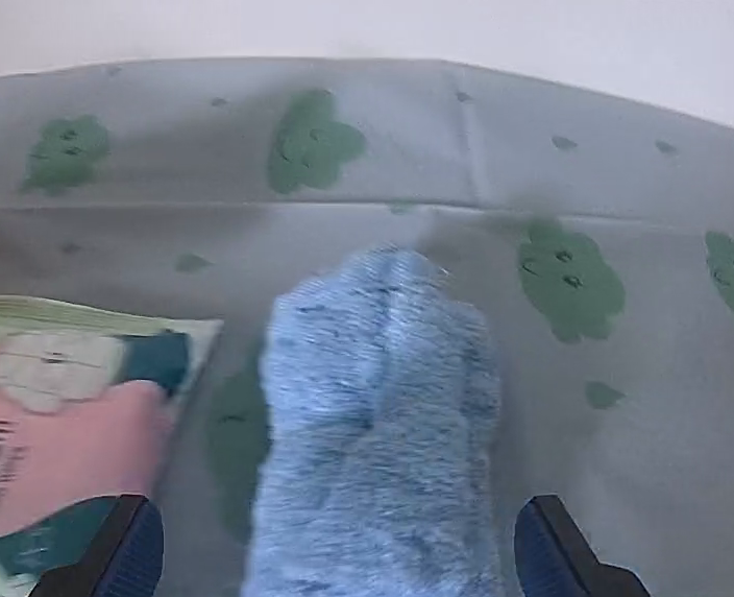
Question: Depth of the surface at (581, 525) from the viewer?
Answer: Approximately 17.5 cm.

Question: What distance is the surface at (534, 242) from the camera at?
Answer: Around 25.9 cm.

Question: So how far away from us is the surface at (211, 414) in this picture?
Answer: 19.7 cm, roughly.

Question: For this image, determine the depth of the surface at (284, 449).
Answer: Roughly 16.3 cm.

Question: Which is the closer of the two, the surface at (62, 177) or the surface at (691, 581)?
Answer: The surface at (691, 581), by the look of it.

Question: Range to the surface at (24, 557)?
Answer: The camera is 12.5 cm from the surface at (24, 557).

